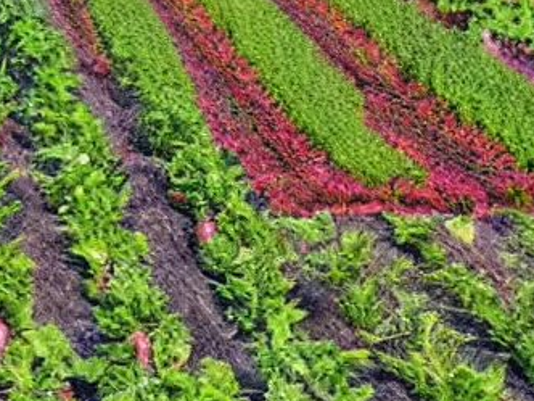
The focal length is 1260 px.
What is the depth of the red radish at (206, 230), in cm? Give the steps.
Opposite edges: (205, 218), (205, 243)
Physical span ≈ 17.9 cm
Span in pixels = 243 - 218 = 25 px
Depth = focal length · physical span / span in pixels = 1260 · 17.9 / 25 = 902.2 cm
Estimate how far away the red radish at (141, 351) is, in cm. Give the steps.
Opposite edges: (135, 331), (149, 367)
Physical span ≈ 23.0 cm
Span in pixels = √((149 - 135)² + (367 - 331)²) = 39 px
Depth = focal length · physical span / span in pixels = 1260 · 23.0 / 39 = 743.1 cm
